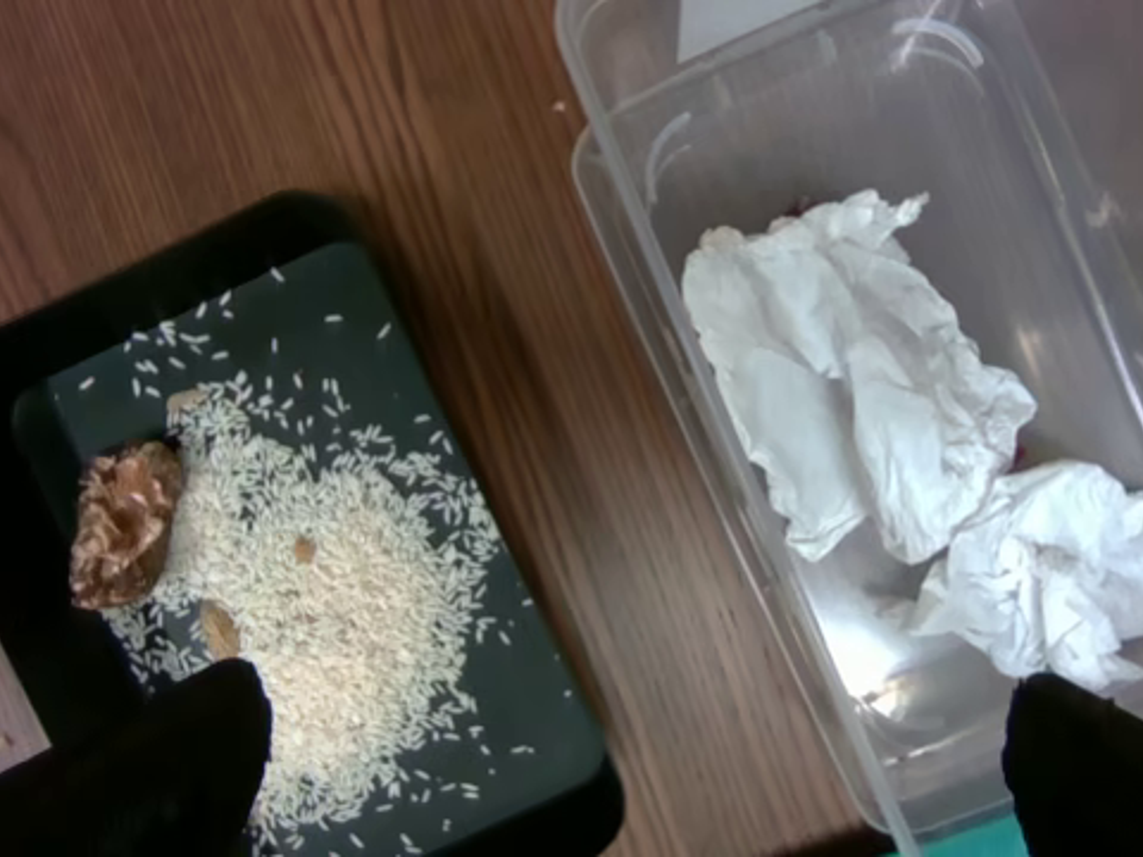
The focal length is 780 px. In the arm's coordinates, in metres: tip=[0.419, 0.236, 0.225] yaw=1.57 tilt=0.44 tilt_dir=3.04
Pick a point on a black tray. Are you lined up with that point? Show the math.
Black tray: at (1, 424)
Going straight down, the gripper lands at: (614, 500)
Gap right in the picture ≈ -0.250 m
Gap up in the picture ≈ 0.029 m
Picture right, in the arm's axes = (cos(yaw), sin(yaw)) = (cos(1.57), sin(1.57)) = (0.001, 1.000)
Picture up, in the arm's axes = (-sin(yaw), cos(yaw)) = (-1.000, 0.001)
Move = gap right × picture right + gap up × picture up = -0.250 × (0.001, 1.000) + 0.029 × (-1.000, 0.001) = (-0.029, -0.250) m
Target = tip + move = (0.419, 0.236) + (-0.029, -0.250) = (0.390, -0.014) m
Length of the move = √((-0.029)² + (-0.250)²) = 0.252 m
Lined up (within 0.02 m)? 0.252 ≥ 0.02, so no
